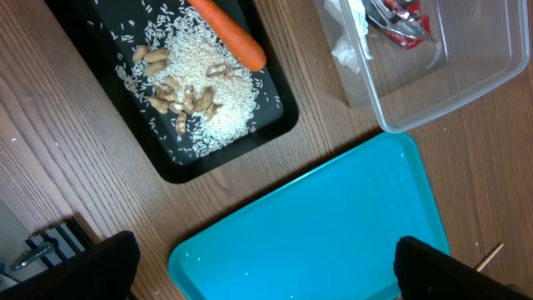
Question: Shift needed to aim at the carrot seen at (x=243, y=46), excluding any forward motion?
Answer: left: 0.028 metres and up: 0.044 metres

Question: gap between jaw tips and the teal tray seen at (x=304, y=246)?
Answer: 0.362 metres

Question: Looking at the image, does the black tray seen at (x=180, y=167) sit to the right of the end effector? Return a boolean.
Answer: false

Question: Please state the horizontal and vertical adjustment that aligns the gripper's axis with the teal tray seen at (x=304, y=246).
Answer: right: 0.059 metres and down: 0.254 metres

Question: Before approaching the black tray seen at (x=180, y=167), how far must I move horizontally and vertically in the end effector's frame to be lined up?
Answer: left: 0.116 metres and down: 0.105 metres

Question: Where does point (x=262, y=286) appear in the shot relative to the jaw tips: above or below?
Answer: below

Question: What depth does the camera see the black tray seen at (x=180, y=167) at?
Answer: 0.360 metres

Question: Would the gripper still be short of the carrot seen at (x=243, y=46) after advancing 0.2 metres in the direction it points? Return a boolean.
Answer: true

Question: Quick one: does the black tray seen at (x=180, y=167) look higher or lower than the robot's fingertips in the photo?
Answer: higher

